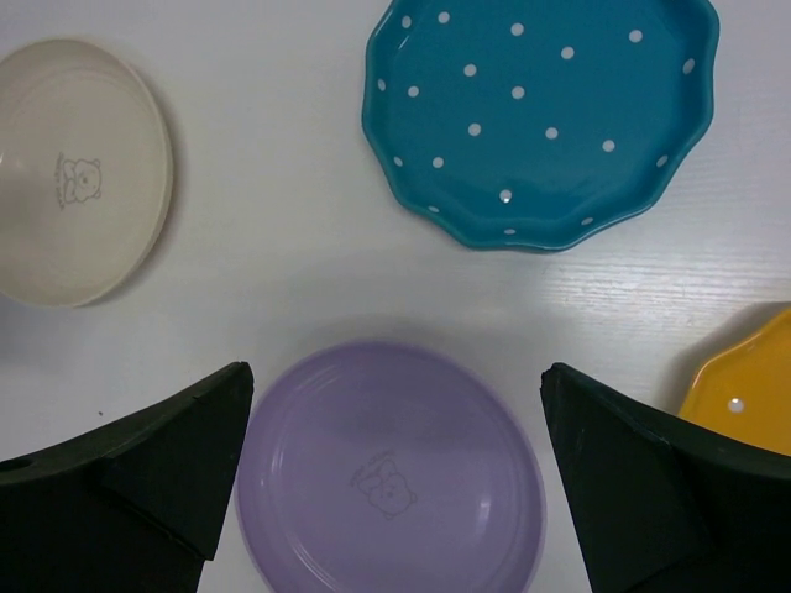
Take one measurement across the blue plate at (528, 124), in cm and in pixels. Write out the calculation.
Real span ≈ 19.1 cm
Opposite edges: (363, 125), (708, 125)
Span in the image = 708 − 363 = 345 px
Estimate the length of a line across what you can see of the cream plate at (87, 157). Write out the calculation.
Real span ≈ 19.3 cm
Opposite edges: (86, 43), (86, 302)
Span in the image = 302 − 43 = 259 px
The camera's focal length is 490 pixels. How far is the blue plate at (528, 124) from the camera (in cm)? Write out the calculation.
Distance = focal length × real span ÷ span in the image = 490 × 19.1 ÷ 345 = 27.1 cm
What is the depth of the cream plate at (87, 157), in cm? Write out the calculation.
Distance = focal length × real span ÷ span in the image = 490 × 19.3 ÷ 259 = 36.5 cm
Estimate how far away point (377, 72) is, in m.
0.299
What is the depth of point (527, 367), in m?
0.299
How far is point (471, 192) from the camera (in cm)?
29.6
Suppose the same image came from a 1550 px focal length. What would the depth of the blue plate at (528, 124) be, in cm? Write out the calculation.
Distance = focal length × real span ÷ span in the image = 1550 × 19.1 ÷ 345 = 85.8 cm
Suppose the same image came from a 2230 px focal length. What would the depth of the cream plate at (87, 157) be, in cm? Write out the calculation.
Distance = focal length × real span ÷ span in the image = 2230 × 19.3 ÷ 259 = 166.2 cm
